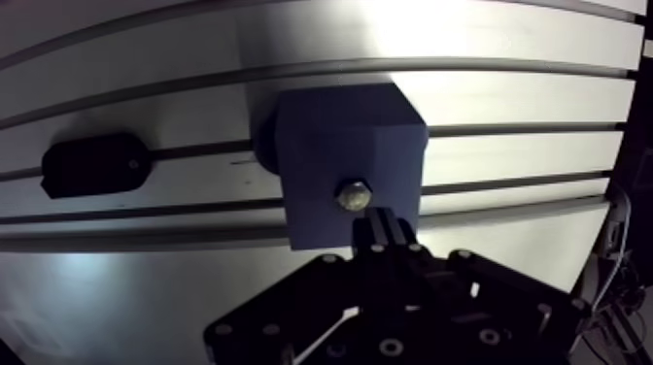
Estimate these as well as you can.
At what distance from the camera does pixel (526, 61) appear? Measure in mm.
231 mm.
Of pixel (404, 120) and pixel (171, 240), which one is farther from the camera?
Pixel (171, 240).
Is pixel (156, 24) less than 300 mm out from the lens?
Yes.
